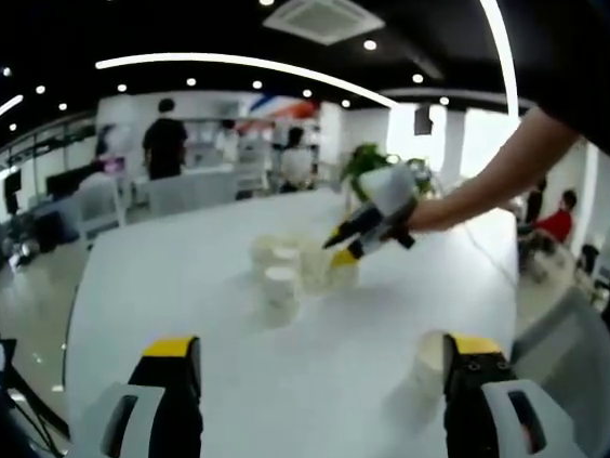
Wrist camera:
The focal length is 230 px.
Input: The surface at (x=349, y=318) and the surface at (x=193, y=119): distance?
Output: 517.0 centimeters
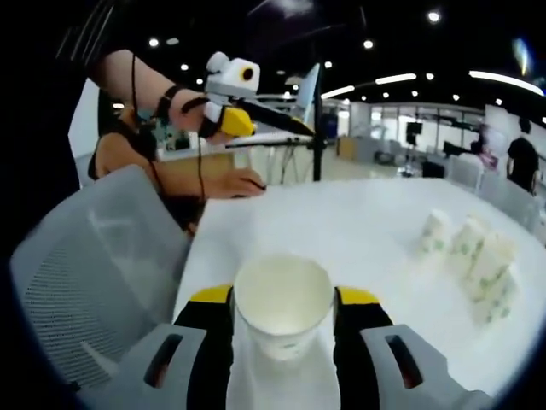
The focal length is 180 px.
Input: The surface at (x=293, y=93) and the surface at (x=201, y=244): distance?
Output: 692.4 centimeters
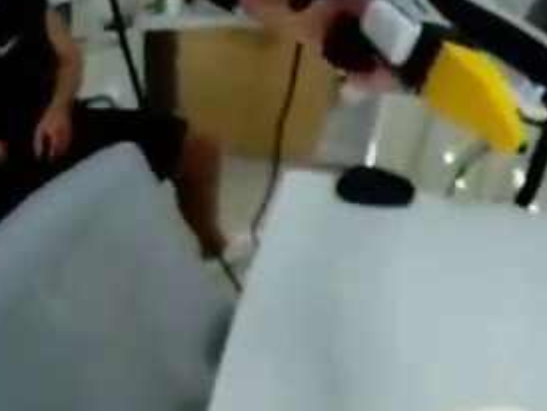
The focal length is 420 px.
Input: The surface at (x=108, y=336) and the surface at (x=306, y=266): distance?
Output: 21.8 centimeters
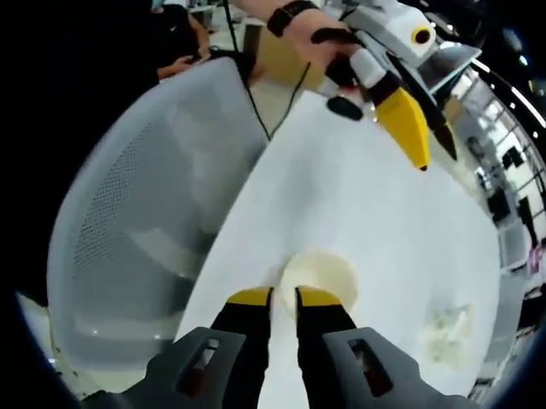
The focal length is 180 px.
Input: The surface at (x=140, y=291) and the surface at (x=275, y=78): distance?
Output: 208.7 centimeters
